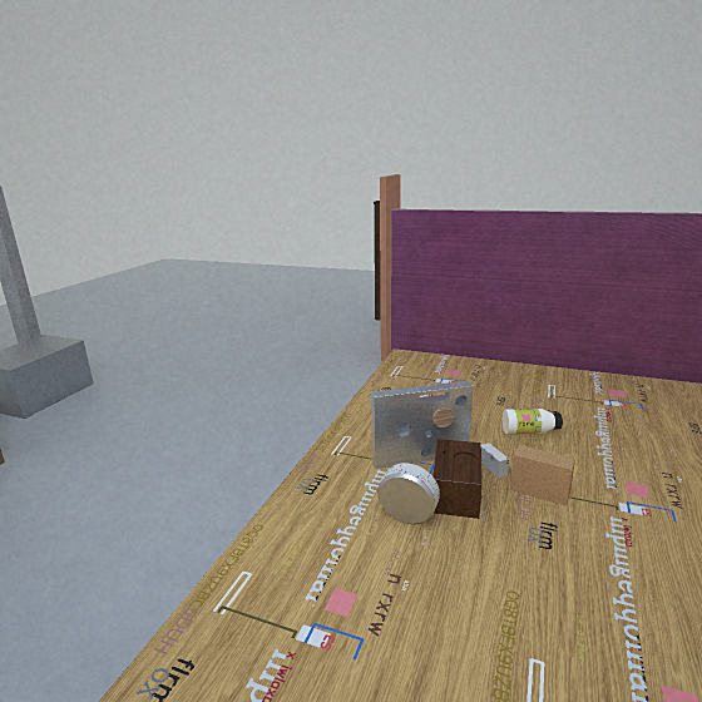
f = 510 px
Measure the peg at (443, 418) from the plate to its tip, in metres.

about 0.006 meters

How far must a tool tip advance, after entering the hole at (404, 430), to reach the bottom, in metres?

about 0.011 meters

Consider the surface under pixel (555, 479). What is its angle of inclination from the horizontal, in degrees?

about 90 deg

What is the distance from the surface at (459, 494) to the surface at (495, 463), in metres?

about 0.127 meters

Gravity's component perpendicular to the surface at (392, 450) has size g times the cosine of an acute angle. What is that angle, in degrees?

about 90 deg

